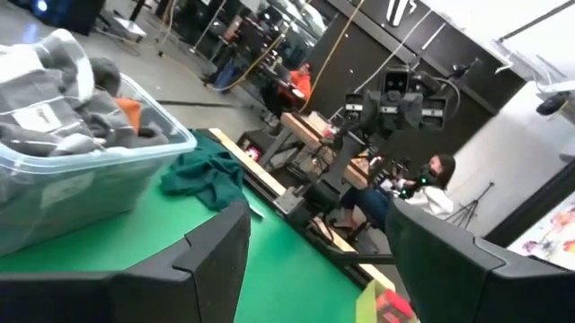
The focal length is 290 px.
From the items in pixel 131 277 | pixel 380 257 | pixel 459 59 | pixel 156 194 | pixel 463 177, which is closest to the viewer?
pixel 131 277

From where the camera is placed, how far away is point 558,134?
3.900 meters

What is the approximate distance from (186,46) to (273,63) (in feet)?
5.467

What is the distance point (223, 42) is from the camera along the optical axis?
438.2cm

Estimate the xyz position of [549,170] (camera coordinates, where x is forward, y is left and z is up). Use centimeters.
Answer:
(398.8, -359.0, -8.1)

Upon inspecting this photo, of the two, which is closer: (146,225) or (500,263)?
(500,263)

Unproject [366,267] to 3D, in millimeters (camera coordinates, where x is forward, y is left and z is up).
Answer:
(830, -217, -297)

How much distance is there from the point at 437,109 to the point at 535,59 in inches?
169.76

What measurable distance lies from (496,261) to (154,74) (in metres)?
3.957

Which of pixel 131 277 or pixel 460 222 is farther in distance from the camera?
pixel 460 222

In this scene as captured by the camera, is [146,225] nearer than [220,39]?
Yes

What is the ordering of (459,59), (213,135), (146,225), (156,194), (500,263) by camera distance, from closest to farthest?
(500,263)
(146,225)
(156,194)
(213,135)
(459,59)

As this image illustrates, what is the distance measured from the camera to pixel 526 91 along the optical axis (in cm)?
392.9

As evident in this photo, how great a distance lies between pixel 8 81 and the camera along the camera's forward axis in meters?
0.276

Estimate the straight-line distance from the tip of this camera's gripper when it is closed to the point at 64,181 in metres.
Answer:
0.287

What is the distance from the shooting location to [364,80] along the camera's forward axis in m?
4.229

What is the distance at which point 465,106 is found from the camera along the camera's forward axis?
13.478 ft

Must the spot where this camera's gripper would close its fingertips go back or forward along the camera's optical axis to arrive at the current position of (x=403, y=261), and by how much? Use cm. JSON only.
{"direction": "back", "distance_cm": 1.9}

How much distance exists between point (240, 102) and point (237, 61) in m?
0.691

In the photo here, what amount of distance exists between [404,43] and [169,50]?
3.514 m

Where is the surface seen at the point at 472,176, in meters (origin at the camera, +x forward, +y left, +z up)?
(4.255, -2.678, -0.179)

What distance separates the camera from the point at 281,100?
4430mm

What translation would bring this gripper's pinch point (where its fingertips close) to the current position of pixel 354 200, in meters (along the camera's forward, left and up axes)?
(2.236, -0.506, -0.274)

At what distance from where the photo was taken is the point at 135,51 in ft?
11.881

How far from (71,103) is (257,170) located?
2.024 ft

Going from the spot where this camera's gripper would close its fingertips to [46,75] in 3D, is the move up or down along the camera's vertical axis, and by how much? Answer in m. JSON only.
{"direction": "up", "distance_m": 0.108}

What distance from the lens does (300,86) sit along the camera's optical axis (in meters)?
4.211
